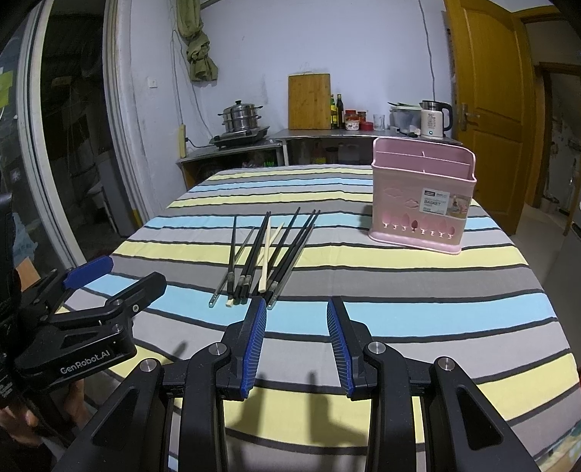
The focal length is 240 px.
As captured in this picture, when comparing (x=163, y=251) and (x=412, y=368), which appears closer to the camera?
(x=412, y=368)

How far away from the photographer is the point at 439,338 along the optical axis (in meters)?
0.175

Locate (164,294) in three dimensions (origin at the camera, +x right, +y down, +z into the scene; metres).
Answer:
(-0.170, 0.078, 0.278)

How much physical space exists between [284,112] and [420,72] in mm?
1128

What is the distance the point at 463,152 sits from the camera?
276 millimetres

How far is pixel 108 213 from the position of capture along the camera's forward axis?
1917mm

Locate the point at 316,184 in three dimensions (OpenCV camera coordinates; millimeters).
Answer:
(62, -124, 558)

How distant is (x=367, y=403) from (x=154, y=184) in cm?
153.6

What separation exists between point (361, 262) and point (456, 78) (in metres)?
1.578

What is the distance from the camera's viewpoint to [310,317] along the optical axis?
0.746ft

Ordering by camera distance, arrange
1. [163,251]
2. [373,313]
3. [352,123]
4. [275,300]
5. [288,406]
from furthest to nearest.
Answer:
1. [352,123]
2. [163,251]
3. [275,300]
4. [373,313]
5. [288,406]

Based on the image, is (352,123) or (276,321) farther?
(352,123)

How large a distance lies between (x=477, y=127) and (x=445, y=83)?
1.615ft

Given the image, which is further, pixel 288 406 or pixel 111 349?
pixel 288 406

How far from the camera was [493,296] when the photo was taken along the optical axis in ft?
0.649

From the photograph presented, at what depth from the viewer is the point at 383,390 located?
5.4 centimetres

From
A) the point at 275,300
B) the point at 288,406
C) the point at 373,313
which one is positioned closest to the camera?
the point at 288,406

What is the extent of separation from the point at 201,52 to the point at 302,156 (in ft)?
3.899

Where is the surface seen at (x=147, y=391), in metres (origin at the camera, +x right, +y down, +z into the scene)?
(-0.045, 0.048, 0.051)

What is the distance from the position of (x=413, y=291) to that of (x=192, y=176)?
166.5cm

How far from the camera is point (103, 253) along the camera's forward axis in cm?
177.0

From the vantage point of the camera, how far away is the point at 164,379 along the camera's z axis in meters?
0.062

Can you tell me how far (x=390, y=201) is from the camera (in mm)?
298
